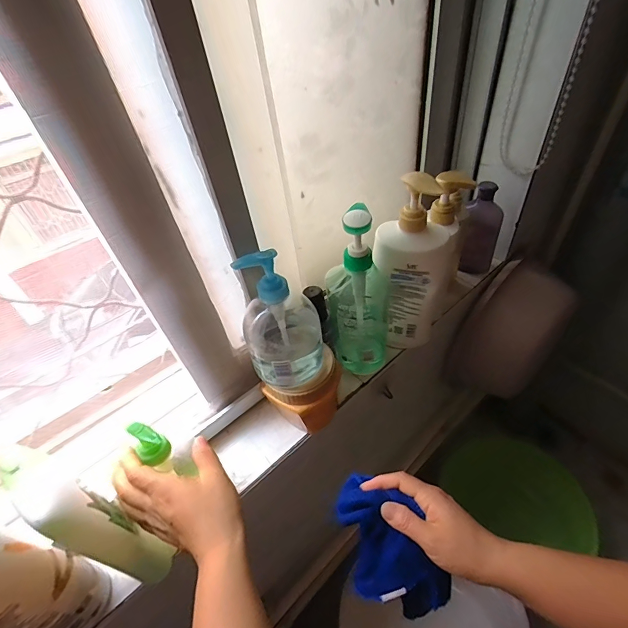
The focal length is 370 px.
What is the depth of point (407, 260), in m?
0.483
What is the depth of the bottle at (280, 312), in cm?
41.5
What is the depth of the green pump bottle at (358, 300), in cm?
51.4
